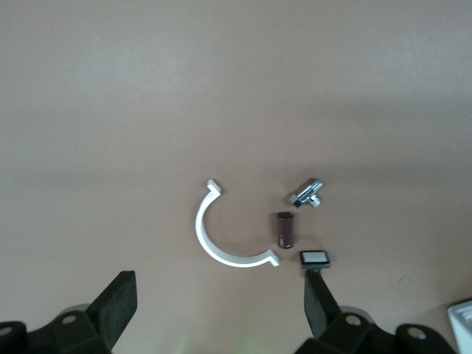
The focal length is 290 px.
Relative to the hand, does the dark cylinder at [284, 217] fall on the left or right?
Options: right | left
right
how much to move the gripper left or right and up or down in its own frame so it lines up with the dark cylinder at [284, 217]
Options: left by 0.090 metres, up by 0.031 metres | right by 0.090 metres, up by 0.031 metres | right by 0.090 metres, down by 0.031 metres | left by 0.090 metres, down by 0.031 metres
right by 0.090 metres, down by 0.031 metres
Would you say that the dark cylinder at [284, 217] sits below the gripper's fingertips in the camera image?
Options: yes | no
no
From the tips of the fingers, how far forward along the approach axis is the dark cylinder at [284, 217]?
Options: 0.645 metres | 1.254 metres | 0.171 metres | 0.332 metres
0.332 metres
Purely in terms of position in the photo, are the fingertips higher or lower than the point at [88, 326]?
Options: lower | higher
higher
